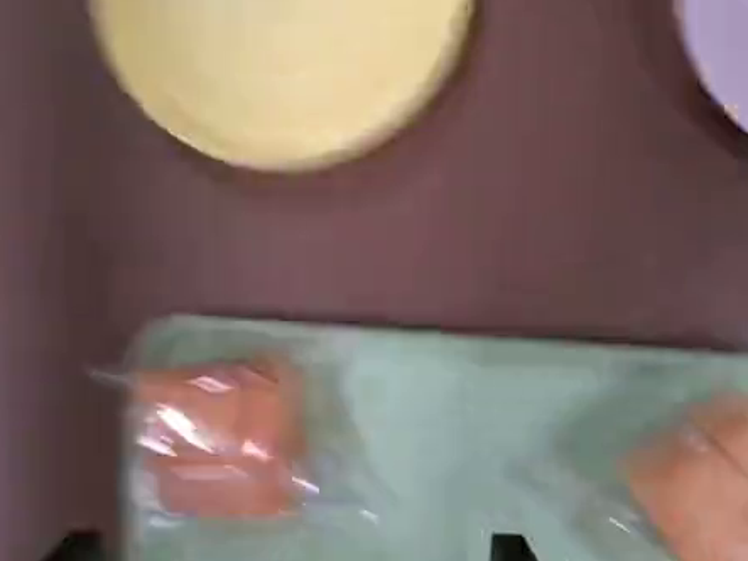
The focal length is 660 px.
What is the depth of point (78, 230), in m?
0.363
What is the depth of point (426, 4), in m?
0.324
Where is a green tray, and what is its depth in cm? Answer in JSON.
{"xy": [480, 435], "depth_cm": 35.0}
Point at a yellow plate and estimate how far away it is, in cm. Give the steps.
Position in the image: (282, 41)
Edge pixels: (102, 42), (461, 42)
Apparent size = 461 − 102 = 359 px
True size ≈ 18.1 cm
Distance = focal length × true size / apparent size = 660 × 18.1 / 359 = 33.3 cm
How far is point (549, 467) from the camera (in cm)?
34.8
